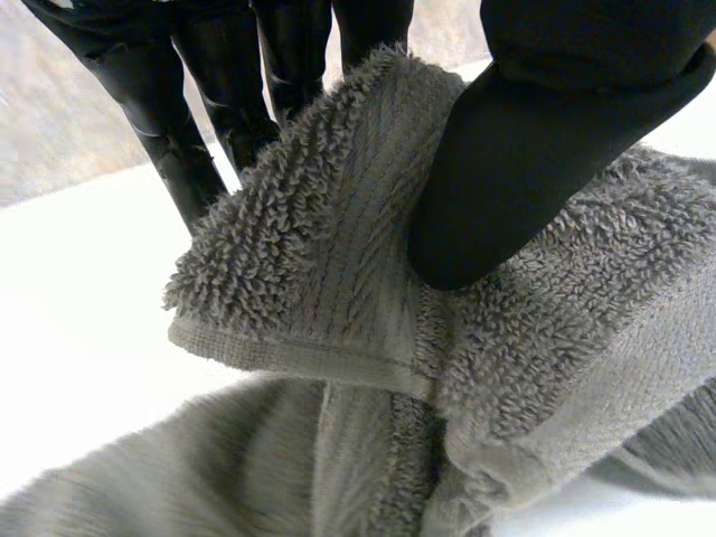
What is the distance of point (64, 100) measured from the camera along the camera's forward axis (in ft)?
1.82

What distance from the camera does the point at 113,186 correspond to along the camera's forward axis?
589 millimetres

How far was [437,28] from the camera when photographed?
79.4cm

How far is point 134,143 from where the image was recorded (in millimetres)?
614

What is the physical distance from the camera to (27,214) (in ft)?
1.77

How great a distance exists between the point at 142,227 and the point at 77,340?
0.18 meters

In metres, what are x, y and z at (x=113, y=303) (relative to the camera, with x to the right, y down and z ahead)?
(-0.222, 0.029, 0.395)

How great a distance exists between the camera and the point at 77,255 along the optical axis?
1.515 feet

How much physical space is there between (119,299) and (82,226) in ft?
0.56

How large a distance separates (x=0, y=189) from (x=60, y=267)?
21.0 centimetres

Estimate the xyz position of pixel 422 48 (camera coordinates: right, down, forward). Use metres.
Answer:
(0.115, -0.407, 0.794)

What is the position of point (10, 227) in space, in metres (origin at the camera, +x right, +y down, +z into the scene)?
(-0.416, -0.053, 0.519)

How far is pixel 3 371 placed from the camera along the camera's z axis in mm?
330

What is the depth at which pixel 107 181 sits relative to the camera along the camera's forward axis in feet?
1.96

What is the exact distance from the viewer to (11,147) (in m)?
0.55
